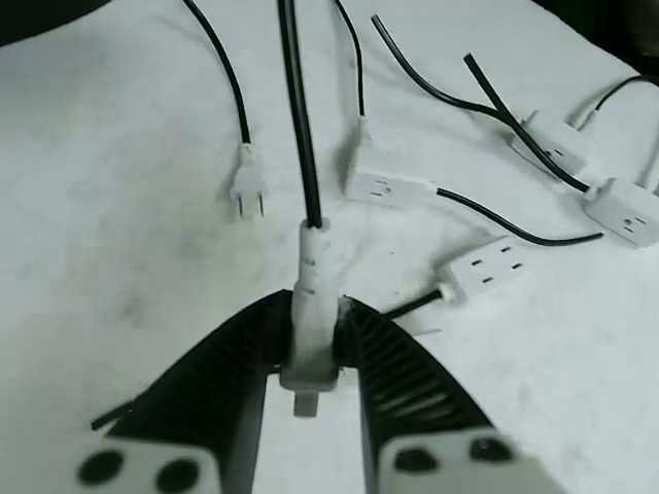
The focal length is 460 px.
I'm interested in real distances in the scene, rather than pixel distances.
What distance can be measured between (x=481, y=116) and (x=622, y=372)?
7.86 inches

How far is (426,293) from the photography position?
0.29 metres

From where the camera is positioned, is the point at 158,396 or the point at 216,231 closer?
the point at 158,396

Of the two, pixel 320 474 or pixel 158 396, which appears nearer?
pixel 158 396

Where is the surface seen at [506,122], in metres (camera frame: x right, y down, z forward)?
(0.119, -0.089, 0.334)

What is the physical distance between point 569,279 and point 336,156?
0.578 feet

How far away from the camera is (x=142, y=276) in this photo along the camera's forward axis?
26.9 centimetres

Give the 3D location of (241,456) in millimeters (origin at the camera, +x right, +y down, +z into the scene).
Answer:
(-18, 39, 86)

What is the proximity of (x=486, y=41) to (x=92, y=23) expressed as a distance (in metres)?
0.30

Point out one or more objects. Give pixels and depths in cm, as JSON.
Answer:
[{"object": "nearby outlet block", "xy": [484, 266], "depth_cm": 28.1}]

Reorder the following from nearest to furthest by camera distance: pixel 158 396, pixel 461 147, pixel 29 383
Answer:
1. pixel 158 396
2. pixel 29 383
3. pixel 461 147

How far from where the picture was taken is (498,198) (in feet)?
1.07

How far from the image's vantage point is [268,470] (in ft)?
0.78

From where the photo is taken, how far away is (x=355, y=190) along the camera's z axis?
297mm

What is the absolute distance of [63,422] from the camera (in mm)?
233

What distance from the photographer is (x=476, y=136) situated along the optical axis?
345 mm

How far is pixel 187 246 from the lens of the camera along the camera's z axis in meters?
0.28
